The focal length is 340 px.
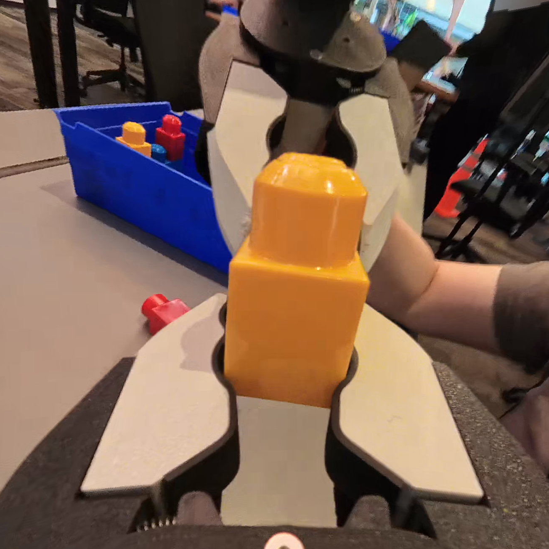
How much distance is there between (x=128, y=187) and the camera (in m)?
0.437

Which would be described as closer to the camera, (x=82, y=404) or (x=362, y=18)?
(x=82, y=404)

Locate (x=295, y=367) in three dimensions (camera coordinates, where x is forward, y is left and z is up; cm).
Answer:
(8.5, -0.6, -2.4)

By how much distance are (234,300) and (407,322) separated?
0.395 metres

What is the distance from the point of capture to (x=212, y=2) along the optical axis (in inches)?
151.98

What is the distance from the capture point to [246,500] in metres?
0.231

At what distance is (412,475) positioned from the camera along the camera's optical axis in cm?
5.9

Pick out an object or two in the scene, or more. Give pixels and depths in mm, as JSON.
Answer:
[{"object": "bin", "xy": [141, 185], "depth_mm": 425}, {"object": "yellow two-stud mega block", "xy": [297, 308], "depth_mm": 80}, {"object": "loose red block", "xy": [163, 310], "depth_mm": 318}]

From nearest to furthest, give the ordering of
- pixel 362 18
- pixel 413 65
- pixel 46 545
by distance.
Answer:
pixel 46 545 → pixel 362 18 → pixel 413 65

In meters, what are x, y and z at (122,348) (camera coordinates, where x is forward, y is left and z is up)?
(0.307, 0.137, -0.069)

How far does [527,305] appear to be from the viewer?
34.1 centimetres

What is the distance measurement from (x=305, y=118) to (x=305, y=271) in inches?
5.49

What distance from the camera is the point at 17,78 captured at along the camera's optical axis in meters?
2.808

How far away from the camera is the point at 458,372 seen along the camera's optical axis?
1604mm

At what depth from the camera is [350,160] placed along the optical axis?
155 mm

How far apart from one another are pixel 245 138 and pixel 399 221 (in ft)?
0.982

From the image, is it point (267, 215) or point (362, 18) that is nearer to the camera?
point (267, 215)
